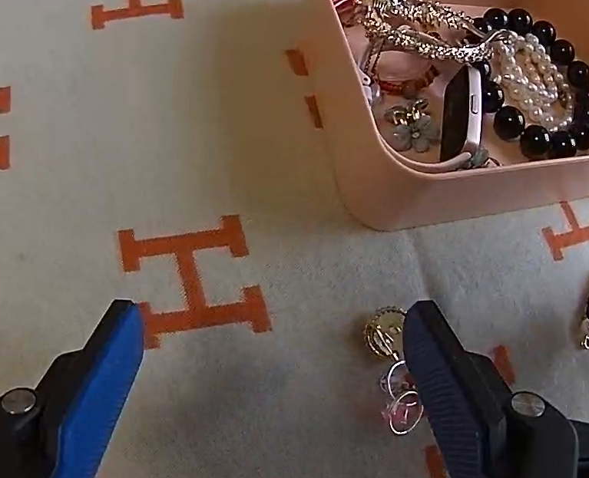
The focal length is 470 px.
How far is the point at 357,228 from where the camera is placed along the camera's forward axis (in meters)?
0.181

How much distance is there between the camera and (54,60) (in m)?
0.186

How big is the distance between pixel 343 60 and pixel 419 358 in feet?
0.337

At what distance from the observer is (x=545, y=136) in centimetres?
19.4

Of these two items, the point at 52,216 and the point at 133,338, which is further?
the point at 52,216

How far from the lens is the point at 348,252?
0.582ft

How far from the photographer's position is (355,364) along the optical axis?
0.164 m

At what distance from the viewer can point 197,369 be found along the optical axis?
0.507ft

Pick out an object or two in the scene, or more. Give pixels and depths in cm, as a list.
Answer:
- pink open box (425, 199): 15.5 cm

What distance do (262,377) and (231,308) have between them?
26 millimetres

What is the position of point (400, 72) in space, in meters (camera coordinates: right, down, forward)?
(0.048, -0.073, 0.197)

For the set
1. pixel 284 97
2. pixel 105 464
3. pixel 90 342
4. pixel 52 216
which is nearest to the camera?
pixel 90 342

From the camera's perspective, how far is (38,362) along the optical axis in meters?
0.145

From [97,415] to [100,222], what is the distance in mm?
97

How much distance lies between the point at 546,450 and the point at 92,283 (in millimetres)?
148

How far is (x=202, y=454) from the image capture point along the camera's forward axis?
0.145 meters

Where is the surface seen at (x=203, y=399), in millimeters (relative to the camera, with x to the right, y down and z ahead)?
(-30, 55, 152)

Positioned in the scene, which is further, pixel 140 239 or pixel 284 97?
pixel 284 97
